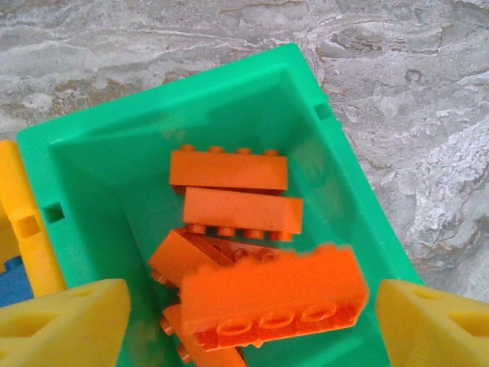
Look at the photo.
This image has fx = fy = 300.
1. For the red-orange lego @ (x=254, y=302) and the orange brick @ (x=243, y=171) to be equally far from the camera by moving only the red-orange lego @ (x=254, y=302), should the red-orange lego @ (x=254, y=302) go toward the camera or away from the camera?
away from the camera
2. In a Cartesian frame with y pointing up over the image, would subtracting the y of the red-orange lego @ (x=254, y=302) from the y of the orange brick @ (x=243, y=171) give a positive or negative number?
positive
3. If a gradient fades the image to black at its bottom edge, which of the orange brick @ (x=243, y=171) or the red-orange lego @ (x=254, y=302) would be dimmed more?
the red-orange lego
